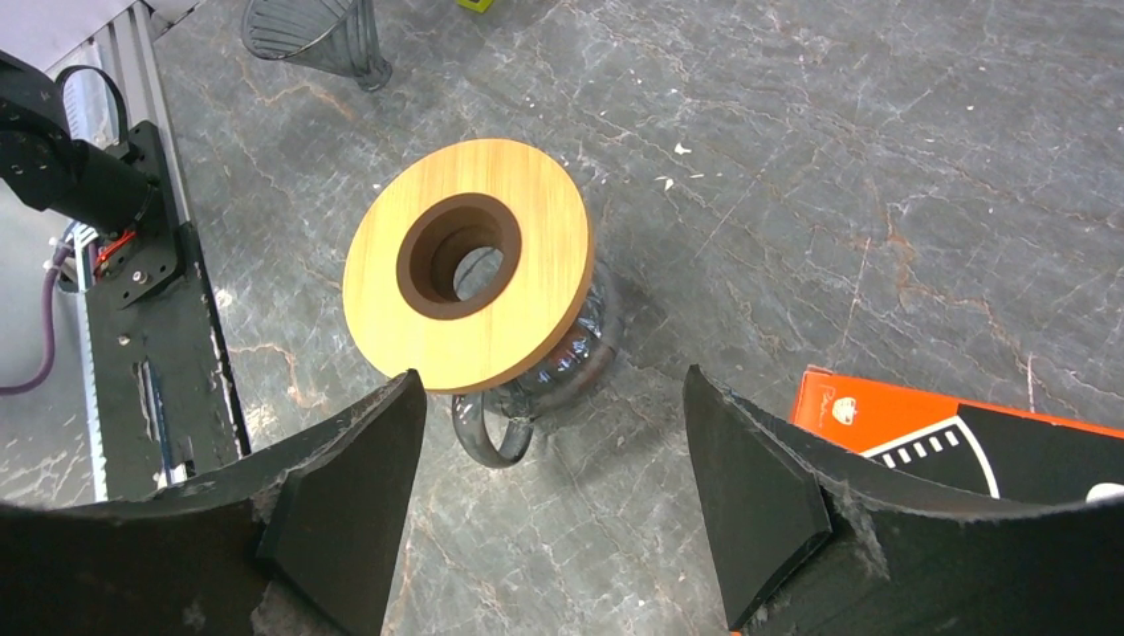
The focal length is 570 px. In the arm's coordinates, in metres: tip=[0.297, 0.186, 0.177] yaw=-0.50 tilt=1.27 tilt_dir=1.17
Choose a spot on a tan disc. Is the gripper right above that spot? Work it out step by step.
Tan disc: at (485, 195)
Going straight down, the gripper lands at: (653, 461)
Error right in the picture ≈ -0.052 m
Error up in the picture ≈ 0.106 m
Picture right, in the arm's axes = (cos(yaw), sin(yaw)) = (cos(-0.50), sin(-0.50)) = (0.878, -0.479)
Picture up, in the arm's axes = (-sin(yaw), cos(yaw)) = (0.479, 0.878)
Move = error right * picture right + error up * picture up = -0.052 * (0.878, -0.479) + 0.106 * (0.479, 0.878) = (0.005, 0.118) m
New position = tip + move = (0.297, 0.186) + (0.005, 0.118) = (0.302, 0.304) m
Length of the move = sqrt(0.005^2 + 0.118^2) = 0.118 m
Lined up (within 0.02 m)? 0.118 >= 0.02, so no
